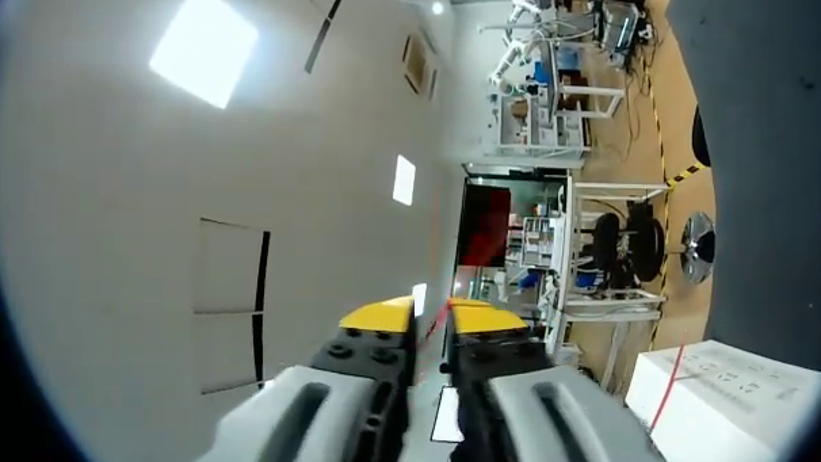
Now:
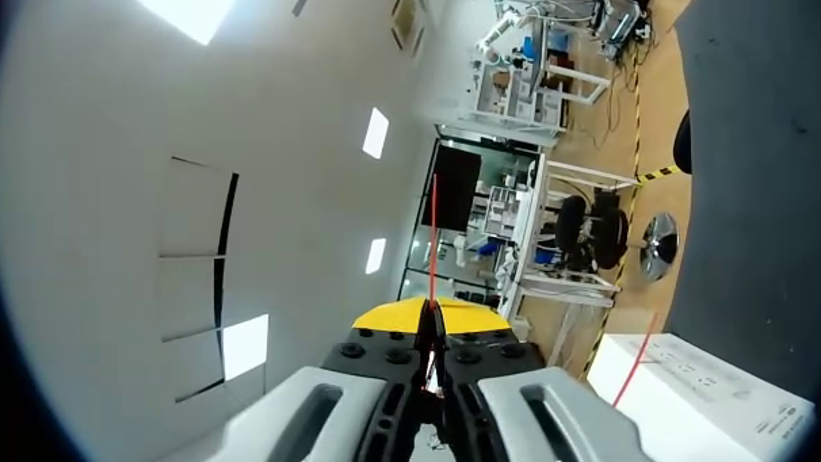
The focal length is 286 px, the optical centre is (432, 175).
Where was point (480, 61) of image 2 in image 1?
[496, 94]
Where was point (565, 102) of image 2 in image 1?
[585, 120]
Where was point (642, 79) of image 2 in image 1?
[654, 80]
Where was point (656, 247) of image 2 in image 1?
[695, 248]
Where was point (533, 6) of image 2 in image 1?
[536, 29]
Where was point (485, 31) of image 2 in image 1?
[495, 63]
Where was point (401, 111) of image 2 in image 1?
[427, 155]
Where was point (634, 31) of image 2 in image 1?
[637, 34]
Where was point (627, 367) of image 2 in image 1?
[663, 386]
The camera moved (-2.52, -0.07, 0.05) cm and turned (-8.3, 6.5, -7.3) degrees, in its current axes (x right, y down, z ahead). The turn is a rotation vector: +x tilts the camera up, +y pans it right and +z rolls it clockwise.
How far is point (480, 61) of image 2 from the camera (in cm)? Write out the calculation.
In image 1: (496, 94)
Lens distortion: small
Without the rotation = (496, 94) rotated by (8.3, -6.5, 7.3) degrees = (478, 57)
Shift in y = 57 - 61 = -4 px, too small to triangulate
Depth by eye ≈ 454.0 cm
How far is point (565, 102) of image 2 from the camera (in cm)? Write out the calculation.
In image 1: (585, 120)
Lens distortion: too large to triangulate
Depth by eye ≈ 411.4 cm
